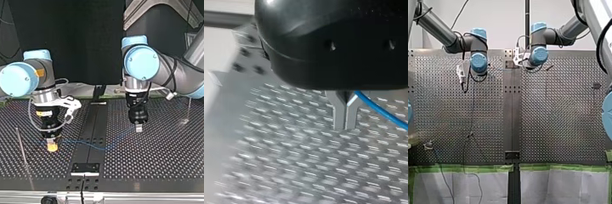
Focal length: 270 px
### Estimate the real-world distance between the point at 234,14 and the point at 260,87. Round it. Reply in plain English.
A string stretched from the point at 234,14 to the point at 260,87 would measure 22 cm.

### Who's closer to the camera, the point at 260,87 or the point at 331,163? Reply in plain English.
Comparing the point at 260,87 with the point at 331,163, the nearer to the camera is the point at 331,163.

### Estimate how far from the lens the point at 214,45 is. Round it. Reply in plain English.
The depth at the point at 214,45 is 46 cm.

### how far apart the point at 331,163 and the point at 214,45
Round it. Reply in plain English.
The point at 331,163 and the point at 214,45 are 30 cm apart.

